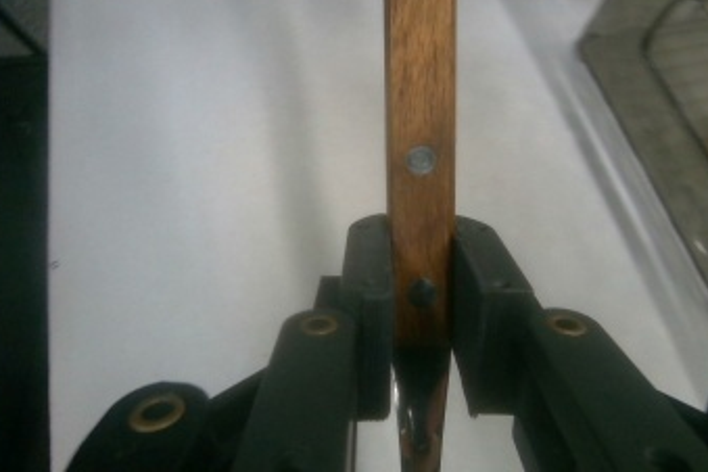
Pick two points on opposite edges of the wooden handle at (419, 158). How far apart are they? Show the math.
Physical size ≈ 1.2 cm
Edge pixels: (387, 158), (454, 158)
Size in pixels = 454 - 387 = 67 px
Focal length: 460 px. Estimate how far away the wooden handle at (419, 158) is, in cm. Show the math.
Depth = focal length · physical size / size in pixels = 460 · 1.2 / 67 = 8.2 cm
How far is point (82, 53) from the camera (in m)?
0.20
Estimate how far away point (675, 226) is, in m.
0.19
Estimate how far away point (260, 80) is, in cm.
19.9
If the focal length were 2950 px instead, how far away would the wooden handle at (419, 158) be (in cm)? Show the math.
Depth = focal length · physical size / size in pixels = 2950 · 1.2 / 67 = 52.8 cm
